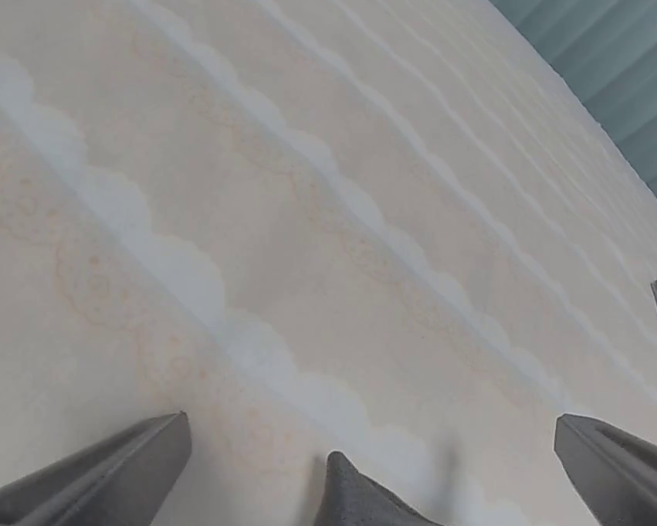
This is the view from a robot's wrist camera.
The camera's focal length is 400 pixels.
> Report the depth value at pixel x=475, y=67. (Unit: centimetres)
About 37.5 cm.
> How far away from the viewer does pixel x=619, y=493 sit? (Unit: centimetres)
About 6.0 cm.
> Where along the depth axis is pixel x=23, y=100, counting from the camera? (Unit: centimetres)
About 10.0 cm.
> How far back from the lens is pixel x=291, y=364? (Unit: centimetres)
About 11.3 cm.
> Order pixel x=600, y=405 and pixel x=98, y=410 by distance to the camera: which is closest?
Pixel x=98, y=410.
